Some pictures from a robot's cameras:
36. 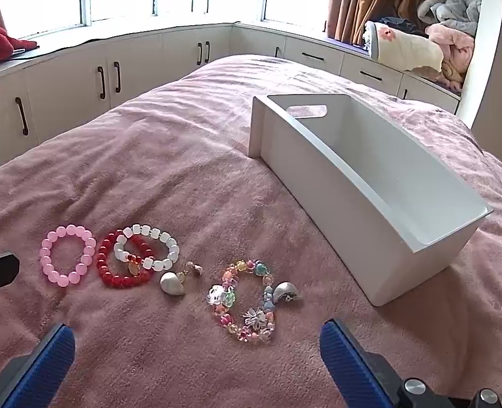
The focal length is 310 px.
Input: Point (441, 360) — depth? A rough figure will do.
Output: around 23 centimeters
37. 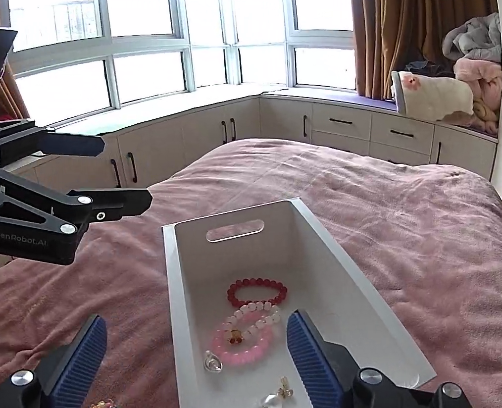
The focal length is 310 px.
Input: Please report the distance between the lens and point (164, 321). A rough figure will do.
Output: around 34 centimeters
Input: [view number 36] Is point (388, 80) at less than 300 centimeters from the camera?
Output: yes
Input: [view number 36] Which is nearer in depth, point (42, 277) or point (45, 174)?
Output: point (42, 277)
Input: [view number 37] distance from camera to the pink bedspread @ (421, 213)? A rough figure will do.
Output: around 51 centimeters
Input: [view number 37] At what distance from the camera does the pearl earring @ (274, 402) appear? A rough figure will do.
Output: around 25 centimeters
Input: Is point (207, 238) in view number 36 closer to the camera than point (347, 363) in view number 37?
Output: no
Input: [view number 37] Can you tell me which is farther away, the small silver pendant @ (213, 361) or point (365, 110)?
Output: point (365, 110)
